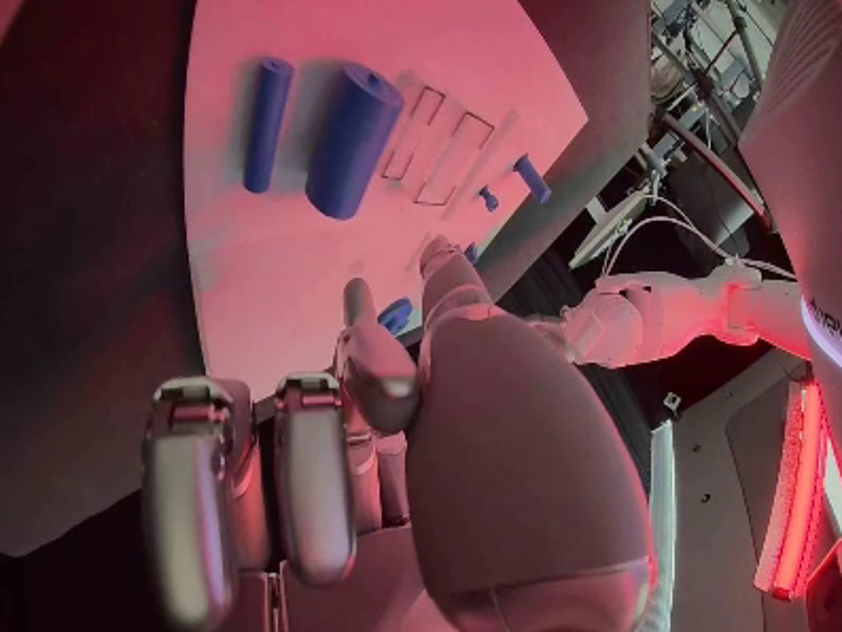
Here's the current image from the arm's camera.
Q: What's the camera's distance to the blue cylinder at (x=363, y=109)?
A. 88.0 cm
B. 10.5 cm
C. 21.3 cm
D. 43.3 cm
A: B.
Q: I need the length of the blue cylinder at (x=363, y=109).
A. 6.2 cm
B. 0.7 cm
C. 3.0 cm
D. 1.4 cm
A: A.
